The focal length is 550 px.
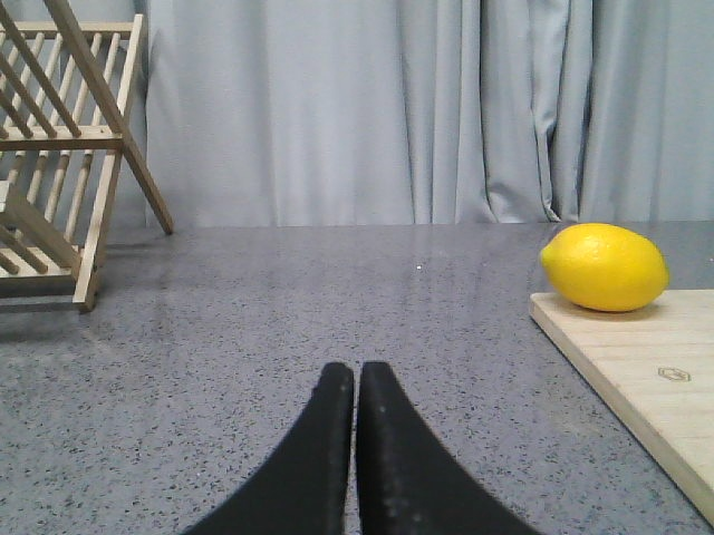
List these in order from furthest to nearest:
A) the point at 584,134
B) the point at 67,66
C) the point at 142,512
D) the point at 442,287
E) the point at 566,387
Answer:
the point at 584,134, the point at 67,66, the point at 442,287, the point at 566,387, the point at 142,512

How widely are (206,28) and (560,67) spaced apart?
0.453 m

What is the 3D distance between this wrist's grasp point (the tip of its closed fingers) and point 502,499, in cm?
17.3

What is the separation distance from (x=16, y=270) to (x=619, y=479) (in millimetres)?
461

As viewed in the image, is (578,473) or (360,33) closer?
(578,473)

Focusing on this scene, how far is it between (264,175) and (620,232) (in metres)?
0.493

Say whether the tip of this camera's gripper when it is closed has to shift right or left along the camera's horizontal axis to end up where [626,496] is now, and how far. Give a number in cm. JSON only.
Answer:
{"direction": "right", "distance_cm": 12.3}

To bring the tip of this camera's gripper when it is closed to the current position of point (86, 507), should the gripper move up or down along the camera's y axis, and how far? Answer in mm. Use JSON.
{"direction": "down", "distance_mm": 86}

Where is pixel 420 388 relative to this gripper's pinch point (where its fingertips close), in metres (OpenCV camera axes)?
(0.040, 0.057, 0.230)

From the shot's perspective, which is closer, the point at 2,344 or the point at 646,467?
the point at 646,467

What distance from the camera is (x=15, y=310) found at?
1.591 feet

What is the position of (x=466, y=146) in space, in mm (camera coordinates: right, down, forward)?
(147, -133, 741)

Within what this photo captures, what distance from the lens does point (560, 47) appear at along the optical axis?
703 millimetres

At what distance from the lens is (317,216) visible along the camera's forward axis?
783mm

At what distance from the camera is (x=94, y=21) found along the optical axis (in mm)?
684

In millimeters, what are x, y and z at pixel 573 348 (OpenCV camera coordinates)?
(143, 68, 366)

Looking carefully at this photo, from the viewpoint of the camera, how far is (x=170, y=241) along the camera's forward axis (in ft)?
2.313

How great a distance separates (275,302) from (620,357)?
280 millimetres

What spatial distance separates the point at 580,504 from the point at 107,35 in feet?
2.282

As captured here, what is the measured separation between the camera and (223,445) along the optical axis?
0.294m

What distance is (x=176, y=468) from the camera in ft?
0.905

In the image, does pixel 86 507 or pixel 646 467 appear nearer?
pixel 86 507

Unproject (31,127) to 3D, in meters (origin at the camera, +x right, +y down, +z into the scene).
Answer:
(-0.322, -0.117, 0.549)

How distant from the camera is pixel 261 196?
0.770 meters

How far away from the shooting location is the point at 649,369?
1.085ft

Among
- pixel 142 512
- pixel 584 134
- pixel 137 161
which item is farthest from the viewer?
pixel 584 134

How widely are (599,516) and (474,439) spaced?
2.75 inches
